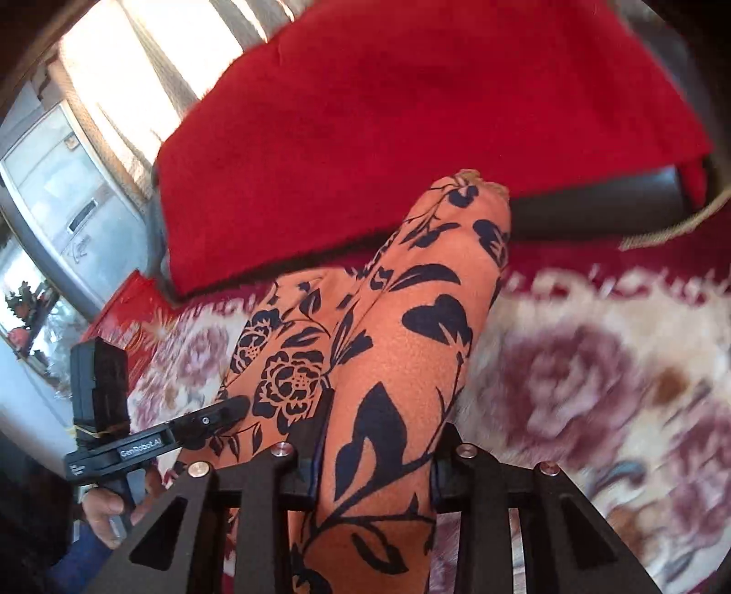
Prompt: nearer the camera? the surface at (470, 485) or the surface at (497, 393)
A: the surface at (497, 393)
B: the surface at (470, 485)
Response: B: the surface at (470, 485)

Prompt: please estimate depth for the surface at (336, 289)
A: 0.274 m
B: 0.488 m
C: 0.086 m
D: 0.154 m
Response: A: 0.274 m

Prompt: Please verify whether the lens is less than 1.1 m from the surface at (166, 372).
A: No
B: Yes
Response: B: Yes

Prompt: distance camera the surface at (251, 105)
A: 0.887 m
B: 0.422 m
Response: B: 0.422 m

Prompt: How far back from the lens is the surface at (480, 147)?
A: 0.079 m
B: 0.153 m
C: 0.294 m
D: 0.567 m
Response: C: 0.294 m

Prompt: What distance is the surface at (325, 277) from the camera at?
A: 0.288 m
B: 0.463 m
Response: A: 0.288 m

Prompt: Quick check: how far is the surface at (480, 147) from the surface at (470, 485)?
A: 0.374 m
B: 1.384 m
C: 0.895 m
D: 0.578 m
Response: A: 0.374 m

